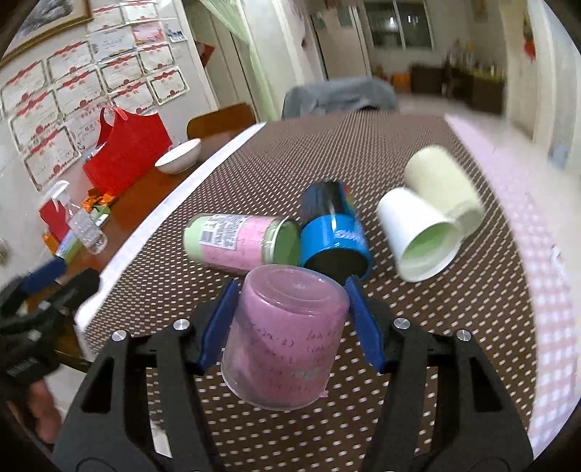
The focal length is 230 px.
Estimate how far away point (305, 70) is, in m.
2.028
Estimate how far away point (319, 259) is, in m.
0.193
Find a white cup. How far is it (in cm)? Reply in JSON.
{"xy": [424, 240], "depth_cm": 21.1}
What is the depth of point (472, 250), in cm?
20.0
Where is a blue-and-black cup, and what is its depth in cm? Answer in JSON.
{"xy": [333, 244], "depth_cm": 18.5}
